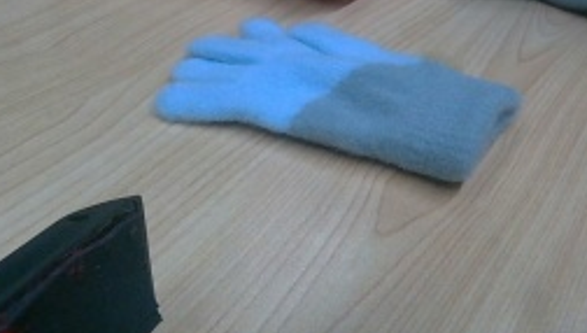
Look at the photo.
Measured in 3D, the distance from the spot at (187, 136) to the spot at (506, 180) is 11.7 cm.
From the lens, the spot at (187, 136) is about 19.5 cm away.
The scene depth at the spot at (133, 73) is 22.8 cm.
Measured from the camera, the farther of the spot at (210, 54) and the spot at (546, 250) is the spot at (210, 54).
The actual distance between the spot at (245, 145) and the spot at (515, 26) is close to 16.0 cm.
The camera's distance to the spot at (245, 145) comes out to 19.0 cm.
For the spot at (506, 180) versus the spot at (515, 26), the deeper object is the spot at (515, 26).
